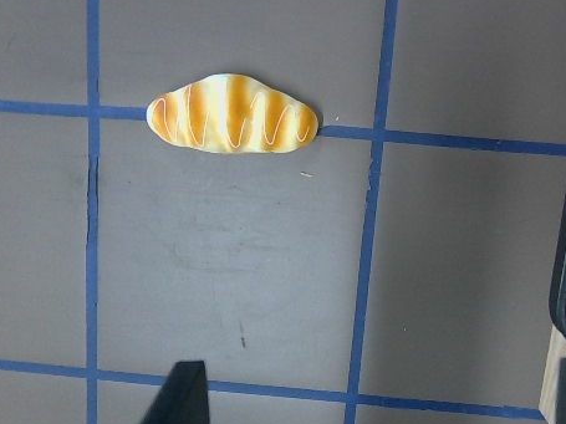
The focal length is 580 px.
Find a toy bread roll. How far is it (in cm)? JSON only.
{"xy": [233, 116], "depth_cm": 47.0}
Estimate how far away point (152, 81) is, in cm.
47.3
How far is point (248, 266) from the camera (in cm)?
49.5
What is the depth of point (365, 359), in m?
0.505
